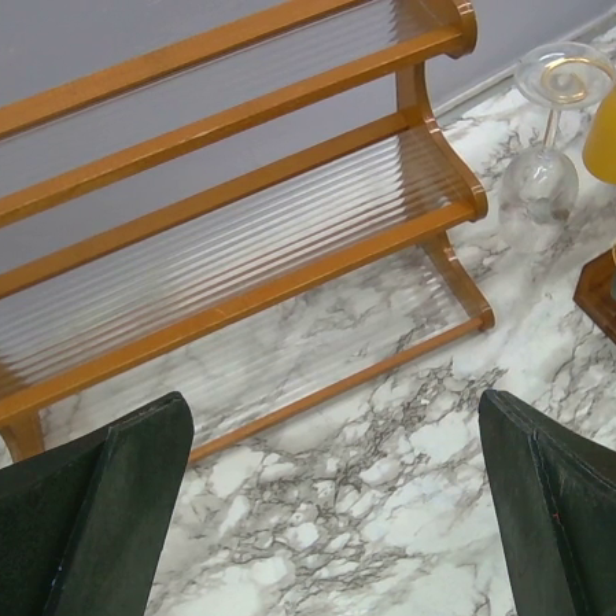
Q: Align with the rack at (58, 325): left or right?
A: left
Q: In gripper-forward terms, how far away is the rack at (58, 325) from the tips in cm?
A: 22.2
